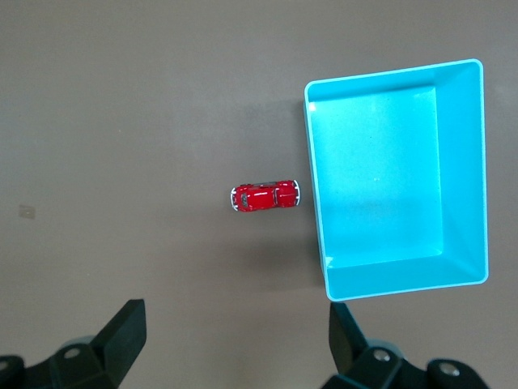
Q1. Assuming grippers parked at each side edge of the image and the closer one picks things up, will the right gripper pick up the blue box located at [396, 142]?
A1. yes

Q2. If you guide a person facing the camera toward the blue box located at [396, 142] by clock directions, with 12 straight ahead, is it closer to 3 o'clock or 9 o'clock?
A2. 9 o'clock

